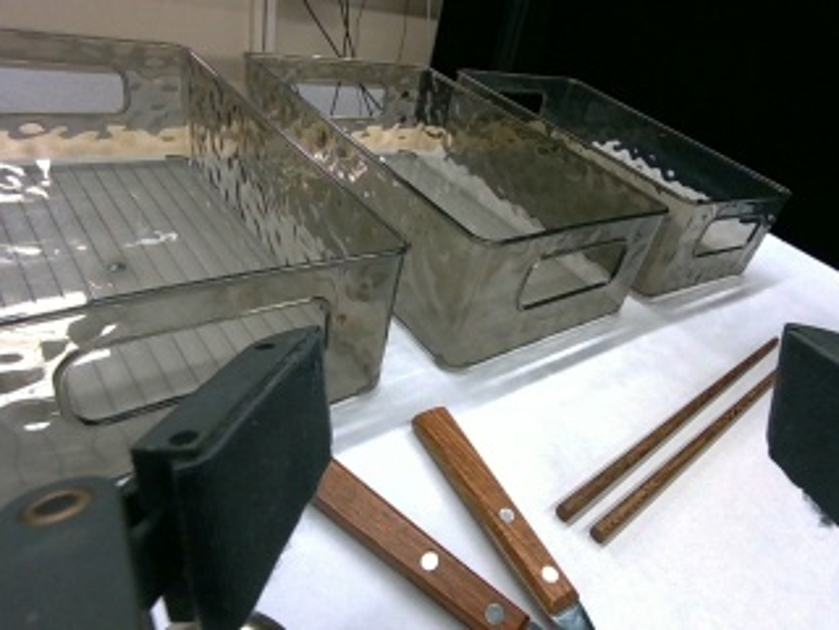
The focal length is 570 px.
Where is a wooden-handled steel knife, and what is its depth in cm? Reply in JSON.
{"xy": [344, 500], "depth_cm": 20.3}
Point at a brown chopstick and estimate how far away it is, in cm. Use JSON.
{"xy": [585, 494], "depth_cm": 24.0}
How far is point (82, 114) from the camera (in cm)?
34.4
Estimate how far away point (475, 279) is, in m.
0.255
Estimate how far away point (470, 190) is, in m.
0.473
